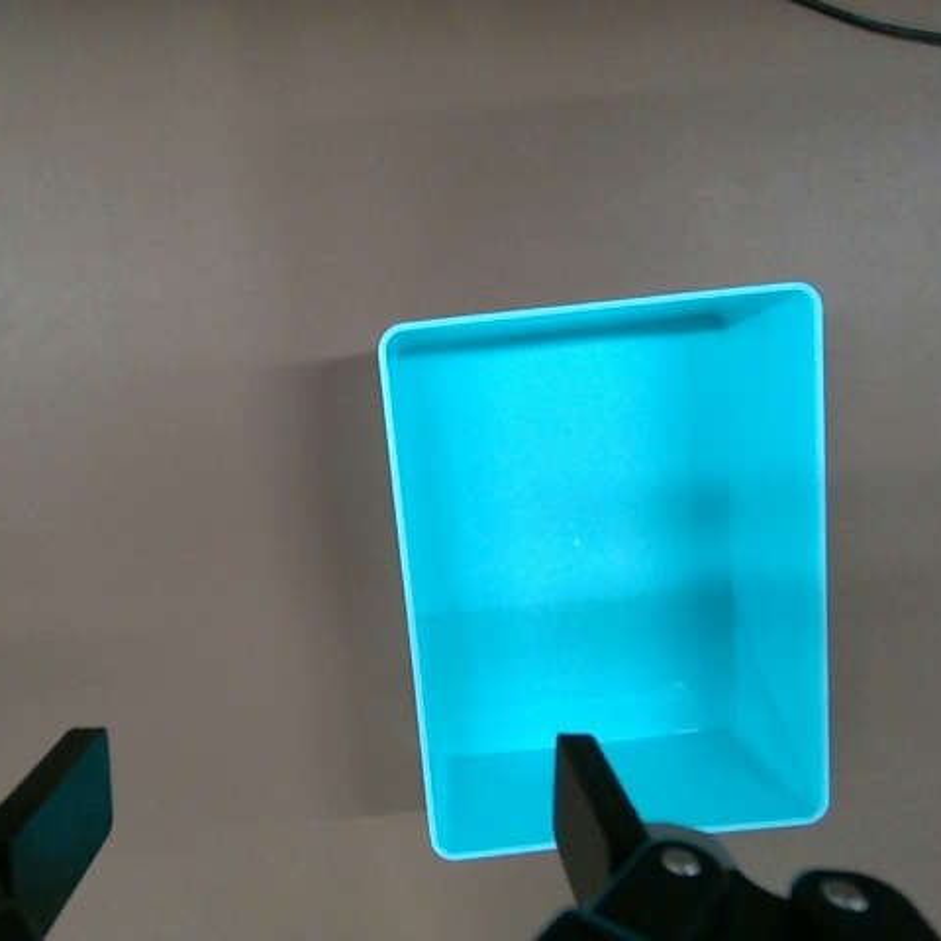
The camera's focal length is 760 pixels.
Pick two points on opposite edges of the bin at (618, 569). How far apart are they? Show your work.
Physical size ≈ 25.8 cm
Edge pixels: (406, 593), (825, 551)
Size in pixels = √((825 − 406)² + (593 − 551)²) = 421 px
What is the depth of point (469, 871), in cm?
55.9
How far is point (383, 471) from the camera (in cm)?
51.9
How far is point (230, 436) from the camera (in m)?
0.52
